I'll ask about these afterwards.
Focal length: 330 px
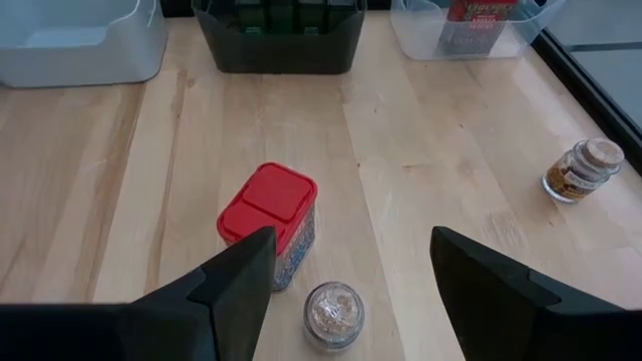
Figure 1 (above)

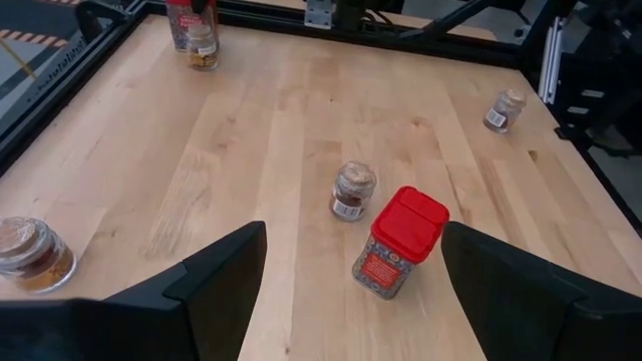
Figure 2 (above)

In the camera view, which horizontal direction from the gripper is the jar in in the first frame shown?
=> right
